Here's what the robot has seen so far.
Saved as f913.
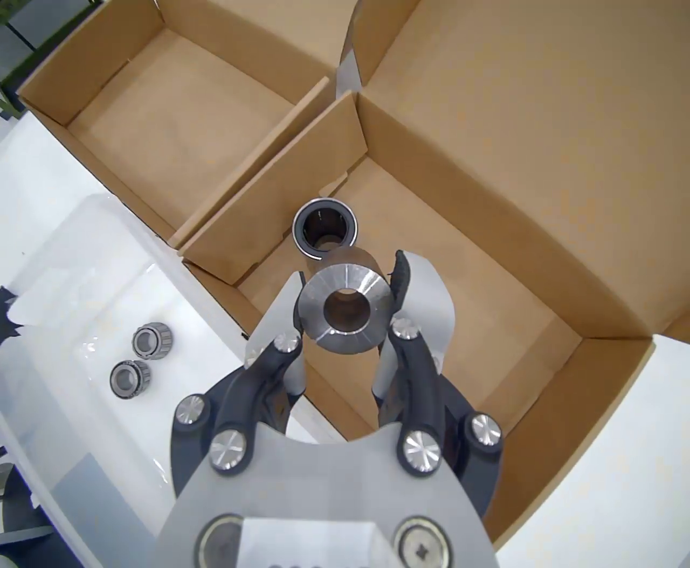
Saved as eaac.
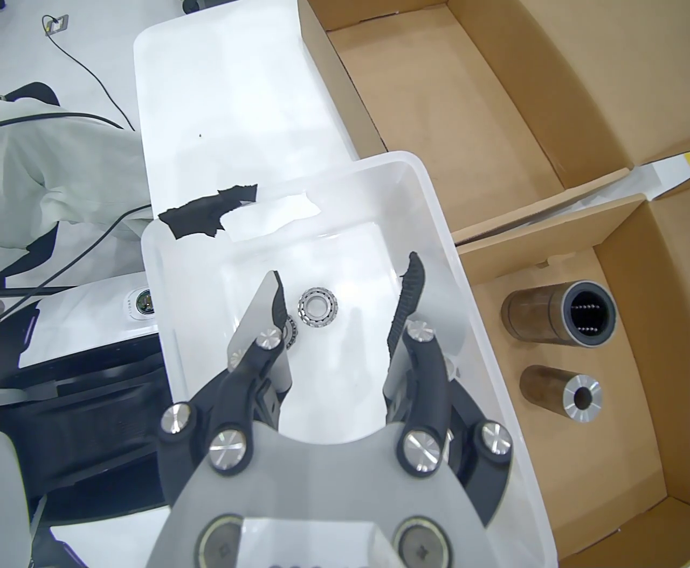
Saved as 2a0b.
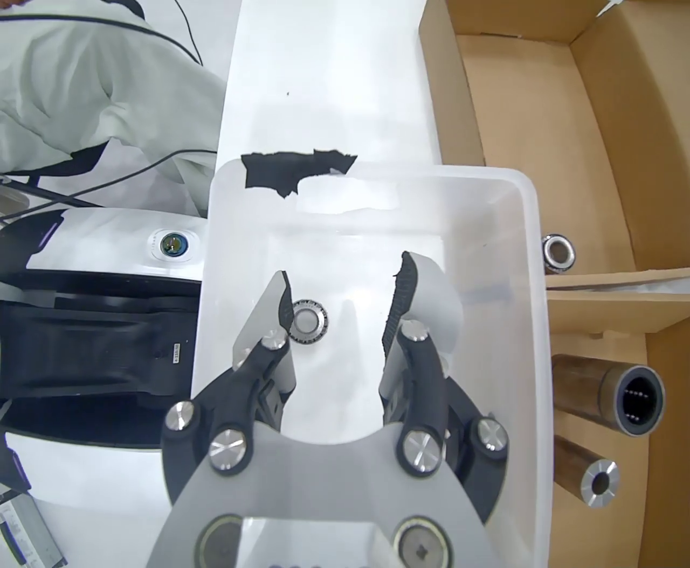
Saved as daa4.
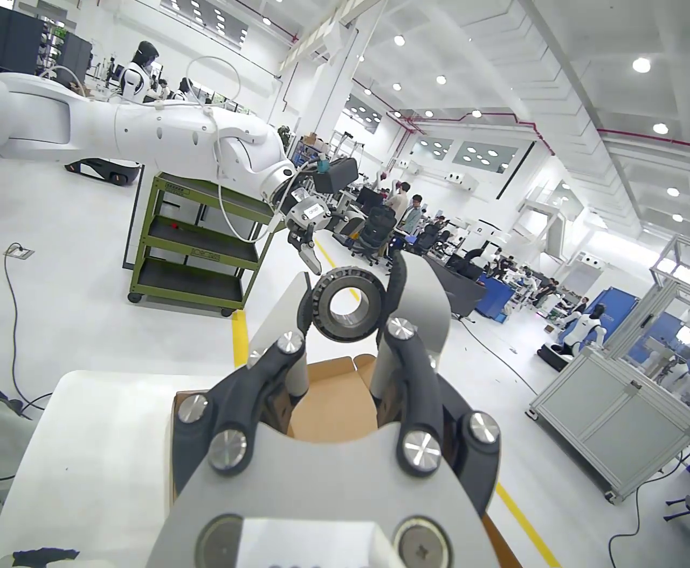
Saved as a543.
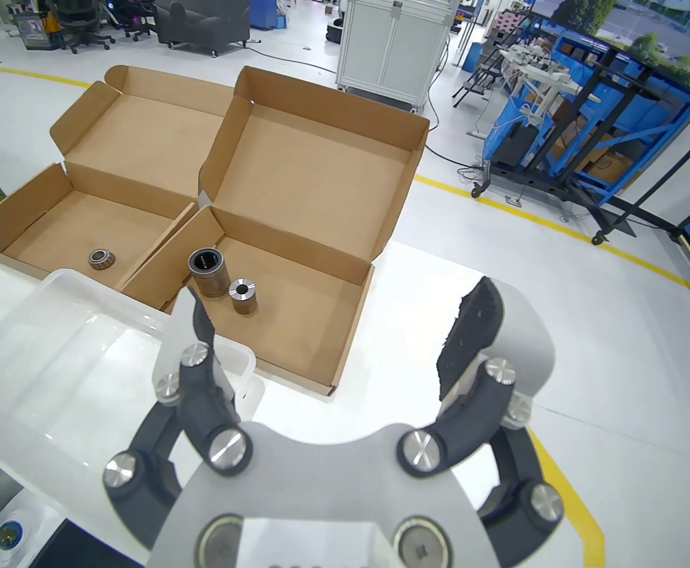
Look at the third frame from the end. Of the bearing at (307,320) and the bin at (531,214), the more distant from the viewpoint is the bearing.
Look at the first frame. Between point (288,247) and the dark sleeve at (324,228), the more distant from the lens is point (288,247).
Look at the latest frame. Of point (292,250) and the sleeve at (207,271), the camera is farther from point (292,250).
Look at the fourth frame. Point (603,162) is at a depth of 382.4 centimetres.
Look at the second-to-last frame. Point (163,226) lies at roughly 141.3 centimetres from the camera.
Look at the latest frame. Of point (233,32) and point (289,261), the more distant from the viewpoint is point (233,32).
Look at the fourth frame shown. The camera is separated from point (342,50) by 365.6 centimetres.
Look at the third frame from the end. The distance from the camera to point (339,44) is 28.1 centimetres.
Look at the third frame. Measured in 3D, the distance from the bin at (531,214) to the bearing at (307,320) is 17.7 centimetres.
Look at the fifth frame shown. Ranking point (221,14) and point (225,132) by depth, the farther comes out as point (221,14).
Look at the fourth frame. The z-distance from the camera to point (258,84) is 560.5 centimetres.
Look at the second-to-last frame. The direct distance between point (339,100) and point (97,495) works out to 471.8 centimetres.
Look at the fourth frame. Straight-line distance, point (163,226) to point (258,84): 582.3 centimetres.
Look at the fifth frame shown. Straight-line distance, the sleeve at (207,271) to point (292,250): 15.0 centimetres.
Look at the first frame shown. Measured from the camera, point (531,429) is 20.7 centimetres away.
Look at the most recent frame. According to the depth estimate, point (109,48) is 242.1 centimetres from the camera.
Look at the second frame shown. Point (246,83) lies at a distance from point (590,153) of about 37.8 centimetres.
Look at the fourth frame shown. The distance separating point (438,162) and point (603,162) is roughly 326.7 centimetres.
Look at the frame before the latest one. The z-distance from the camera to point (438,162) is 636.3 centimetres.
